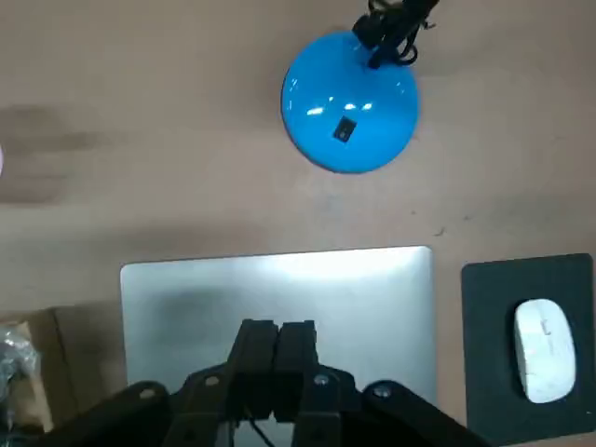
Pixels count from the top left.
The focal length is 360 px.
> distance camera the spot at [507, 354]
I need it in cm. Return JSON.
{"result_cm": 39.6}
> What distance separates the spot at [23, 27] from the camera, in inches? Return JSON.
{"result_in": 12.6}
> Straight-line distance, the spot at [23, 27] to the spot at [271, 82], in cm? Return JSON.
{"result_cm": 22.3}
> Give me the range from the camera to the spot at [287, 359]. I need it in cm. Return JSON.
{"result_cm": 11.5}
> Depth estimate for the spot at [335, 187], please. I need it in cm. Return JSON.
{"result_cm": 36.3}
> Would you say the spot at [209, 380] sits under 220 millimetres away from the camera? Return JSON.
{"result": true}
